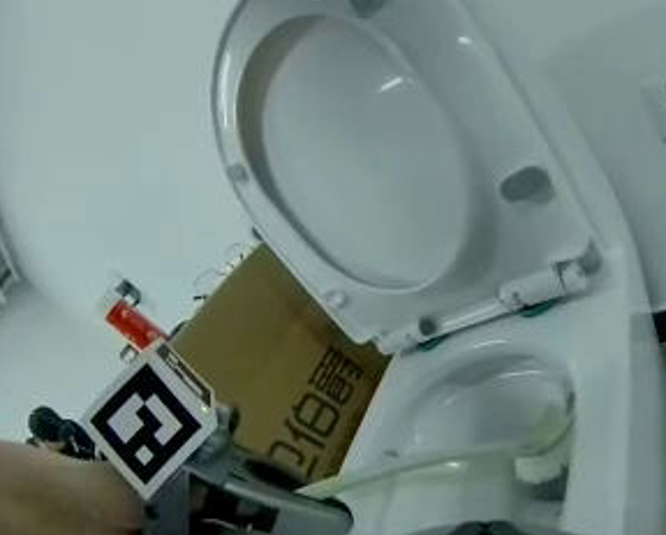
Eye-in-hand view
The point at (623, 431) — depth?
A. 7 cm
B. 15 cm
B. 15 cm

So how far away from us is the point at (227, 209) in this picture?
A. 64 cm
B. 44 cm
C. 94 cm
C. 94 cm

what is distance of the point at (484, 91) to the camera
A. 24 cm
B. 47 cm
A. 24 cm

